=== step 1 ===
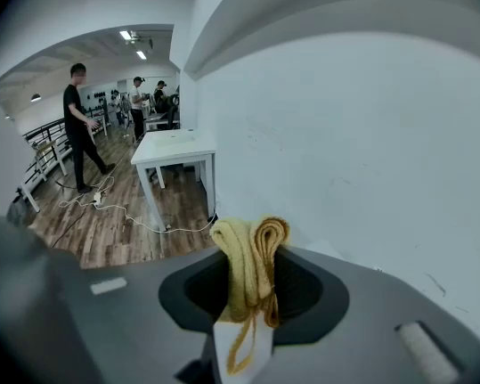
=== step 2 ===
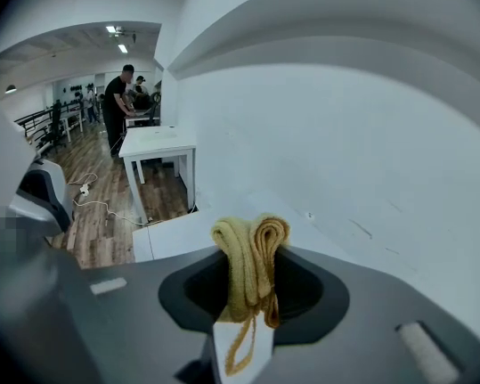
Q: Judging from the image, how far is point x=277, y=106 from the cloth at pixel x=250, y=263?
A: I get 459 mm.
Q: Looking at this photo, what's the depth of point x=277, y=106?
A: 382 mm from the camera.
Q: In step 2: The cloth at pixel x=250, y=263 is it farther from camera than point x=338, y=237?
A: No.
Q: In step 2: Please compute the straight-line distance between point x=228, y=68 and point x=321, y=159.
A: roughly 658 mm
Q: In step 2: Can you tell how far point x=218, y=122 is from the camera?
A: It's 713 mm away.
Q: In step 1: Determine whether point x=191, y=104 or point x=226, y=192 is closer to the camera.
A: That's point x=226, y=192.
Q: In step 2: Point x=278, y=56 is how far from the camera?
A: Close to 310 mm.
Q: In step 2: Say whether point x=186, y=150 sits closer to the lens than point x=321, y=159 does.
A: No.
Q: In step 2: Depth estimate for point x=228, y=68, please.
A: About 533 mm from the camera.
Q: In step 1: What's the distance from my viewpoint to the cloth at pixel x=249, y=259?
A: Around 84 mm.
